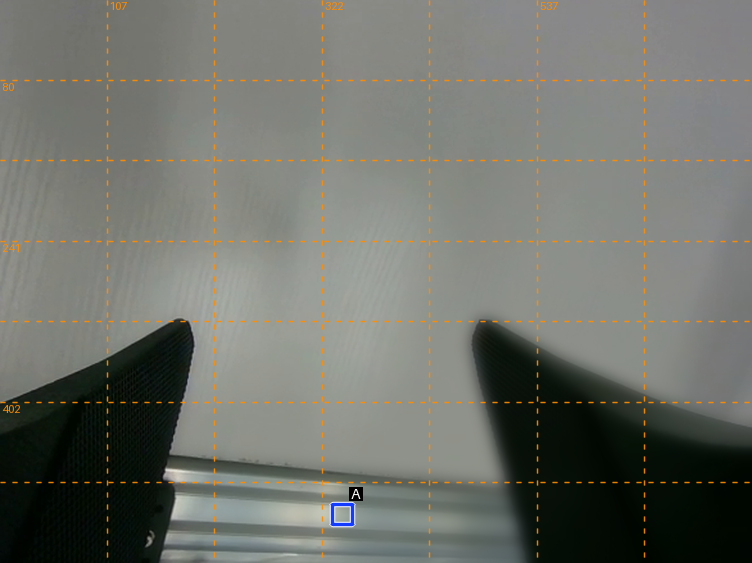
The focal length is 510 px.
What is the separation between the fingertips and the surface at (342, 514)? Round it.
Estimated at 29 cm.
